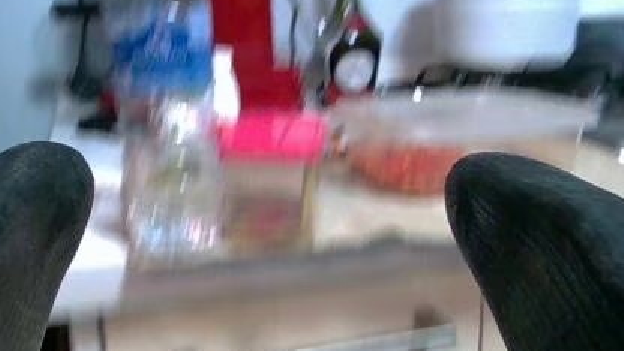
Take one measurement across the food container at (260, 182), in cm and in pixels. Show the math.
Real span ≈ 5.7 cm
Edge pixels: (226, 184), (319, 180)
Span in the image = √((319 − 226)² + (184 − 180)²) = 93 px
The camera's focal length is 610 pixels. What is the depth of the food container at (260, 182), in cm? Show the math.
Depth = focal length × real span ÷ span in the image = 610 × 5.7 ÷ 93 = 37.4 cm
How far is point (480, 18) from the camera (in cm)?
83.5
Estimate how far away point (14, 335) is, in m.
0.072
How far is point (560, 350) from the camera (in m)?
0.071
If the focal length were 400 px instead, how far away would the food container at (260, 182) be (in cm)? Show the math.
Depth = focal length × real span ÷ span in the image = 400 × 5.7 ÷ 93 = 24.5 cm
